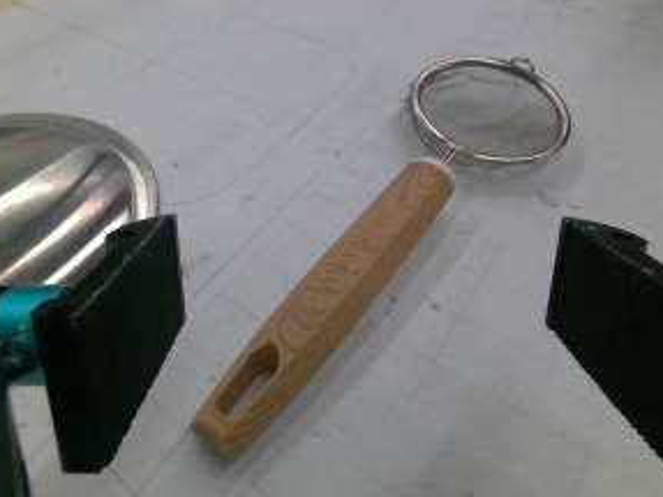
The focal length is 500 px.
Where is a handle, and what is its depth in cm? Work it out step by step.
Location: (336, 299)
Edge pixels: (298, 282), (353, 329)
Apparent size = sqrt((353 - 298)^2 + (329 - 282)^2) = 72 px
True size ≈ 2.2 cm
Depth = focal length * true size / apparent size = 500 * 2.2 / 72 = 15.3 cm
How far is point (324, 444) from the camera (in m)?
0.138
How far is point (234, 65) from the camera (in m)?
0.274
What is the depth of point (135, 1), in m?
0.328
